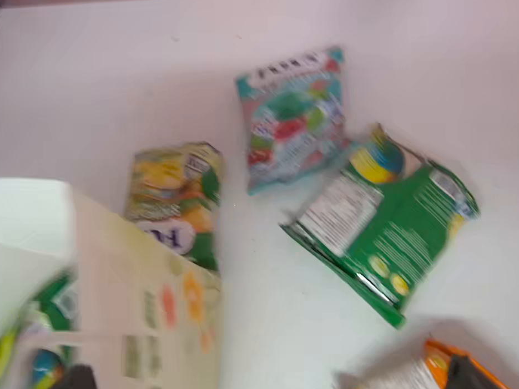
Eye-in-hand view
Which vertical rule-of-thirds line is the green packet at pixel [381, 223] nearer to: right or left? Right
Picture a shutter sliding down over the image from the top. Which gets covered first: the green packet at pixel [381, 223] or the fruit-print packet at pixel [292, 92]? The fruit-print packet
Between the green packet at pixel [381, 223] and the fruit-print packet at pixel [292, 92], which has the smaller pixel column number, counting from the image's left edge: the fruit-print packet at pixel [292, 92] or the green packet at pixel [381, 223]? The fruit-print packet
Ranking the objects by how close they appear to the image's bottom edge, closest first, does the green packet at pixel [381, 223] rank above the fruit-print packet at pixel [292, 92]? Yes
